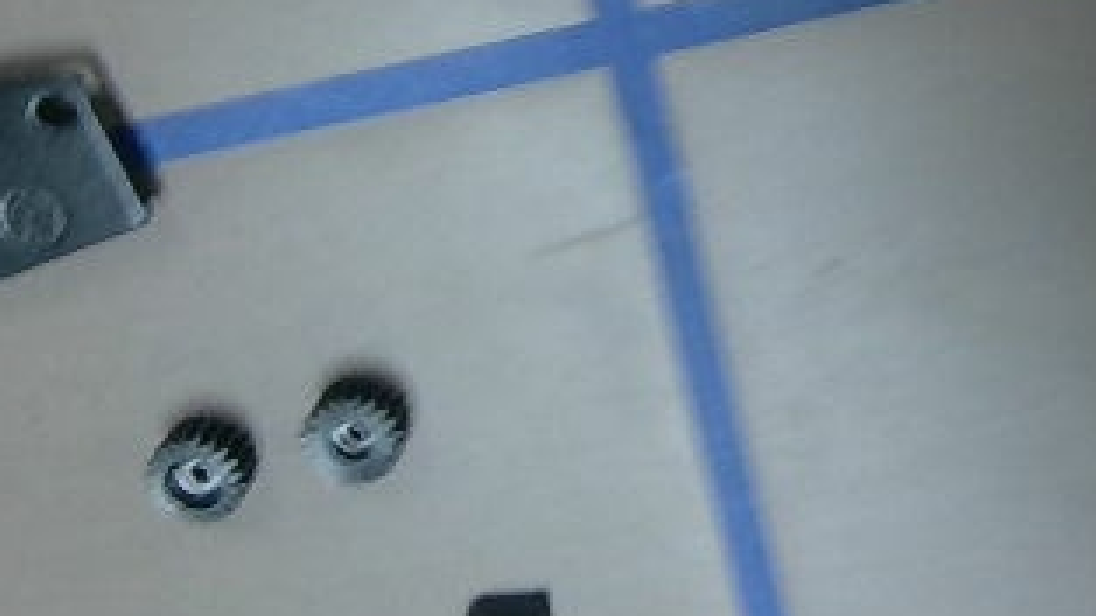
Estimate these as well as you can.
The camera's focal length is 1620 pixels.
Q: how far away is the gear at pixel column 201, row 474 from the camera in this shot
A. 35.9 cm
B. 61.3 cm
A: A. 35.9 cm
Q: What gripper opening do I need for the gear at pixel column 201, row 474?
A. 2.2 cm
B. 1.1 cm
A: A. 2.2 cm
